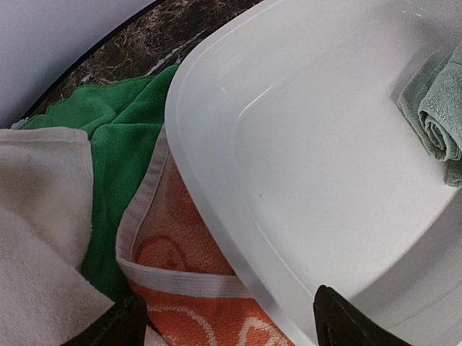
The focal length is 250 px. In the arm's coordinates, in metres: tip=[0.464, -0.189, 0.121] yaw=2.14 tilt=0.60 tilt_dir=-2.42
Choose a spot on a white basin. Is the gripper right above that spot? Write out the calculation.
White basin: pixel (316, 189)
Spot straight below the gripper: (237, 282)
Gap right in the picture ≈ 0.062 m
Gap up in the picture ≈ 0.058 m
Picture right, in the arm's axes = (cos(yaw), sin(yaw)) = (cos(2.14), sin(2.14)) = (-0.539, 0.842)
Picture up, in the arm's axes = (-sin(yaw), cos(yaw)) = (-0.842, -0.539)
Move = gap right · picture right + gap up · picture up = 0.062 · (-0.539, 0.842) + 0.058 · (-0.842, -0.539) = (-0.082, 0.021) m
Goal = tip + move = (0.464, -0.189) + (-0.082, 0.021) = (0.382, -0.168) m
Distance to move = √((-0.082)² + 0.021²) = 0.085 m
Lined up (within 0.02 m)? 0.085 ≥ 0.02, so no
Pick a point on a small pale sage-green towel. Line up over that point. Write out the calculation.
Small pale sage-green towel: pixel (430, 100)
Spot straight below the gripper: (237, 282)
Gap right in the picture ≈ 0.173 m
Gap up in the picture ≈ 0.126 m
Picture right, in the arm's axes = (cos(yaw), sin(yaw)) = (cos(2.14), sin(2.14)) = (-0.539, 0.842)
Picture up, in the arm's axes = (-sin(yaw), cos(yaw)) = (-0.842, -0.539)
Move = gap right · picture right + gap up · picture up = 0.173 · (-0.539, 0.842) + 0.126 · (-0.842, -0.539) = (-0.199, 0.078) m
Goal = tip + move = (0.464, -0.189) + (-0.199, 0.078) = (0.265, -0.111) m
Distance to move = √((-0.199)² + 0.078²) = 0.214 m
Lined up to begin with (within 0.02 m)? 0.214 ≥ 0.02, so no
